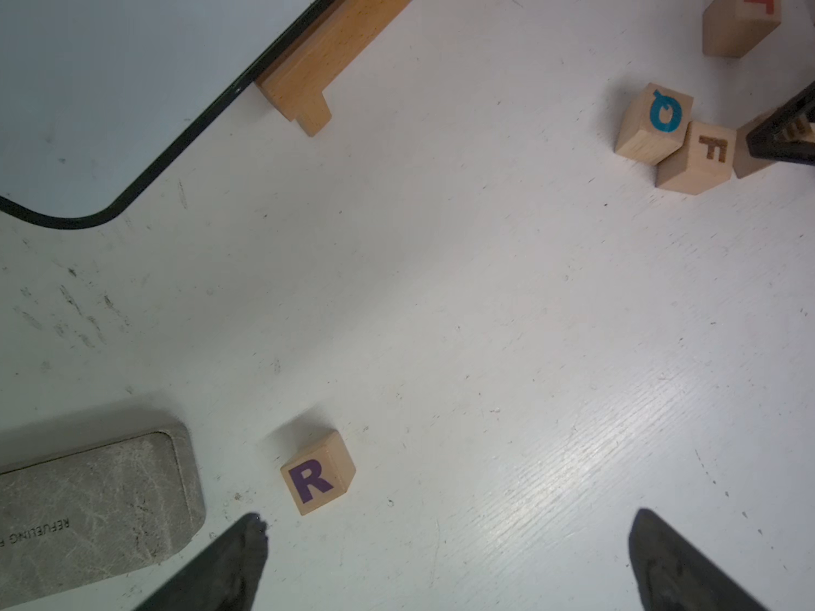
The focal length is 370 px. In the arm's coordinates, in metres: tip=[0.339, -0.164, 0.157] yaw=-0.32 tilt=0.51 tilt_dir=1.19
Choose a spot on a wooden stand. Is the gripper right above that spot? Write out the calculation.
Wooden stand: pixel (294, 80)
Spot straight below the gripper: (443, 412)
Error right in the picture: about -0.074 m
Error up in the picture: about 0.167 m
Picture right, in the arm's axes = (cos(yaw), sin(yaw)) = (cos(-0.32), sin(-0.32)) = (0.949, -0.315)
Picture up, in the arm's axes = (-sin(yaw), cos(yaw)) = (0.315, 0.949)
Move = error right * picture right + error up * picture up = -0.074 * (0.949, -0.315) + 0.167 * (0.315, 0.949) = (-0.018, 0.182) m
Goal = tip + move = (0.339, -0.164) + (-0.018, 0.182) = (0.321, 0.018) m
Distance to move = sqrt((-0.018)^2 + 0.182^2) = 0.183 m
Lined up (within 0.02 m)? 0.183 >= 0.02, so no
